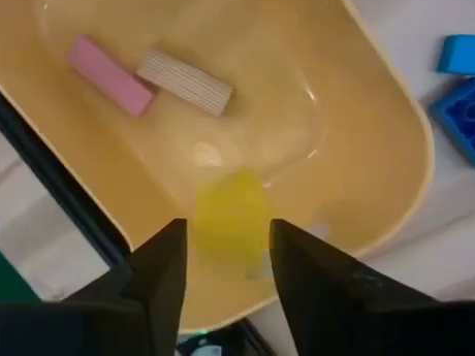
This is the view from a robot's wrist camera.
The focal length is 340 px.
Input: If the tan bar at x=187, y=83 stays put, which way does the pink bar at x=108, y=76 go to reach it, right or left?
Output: Right
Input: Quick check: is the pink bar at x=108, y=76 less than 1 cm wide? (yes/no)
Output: No
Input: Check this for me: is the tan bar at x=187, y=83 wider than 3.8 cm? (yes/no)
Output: No
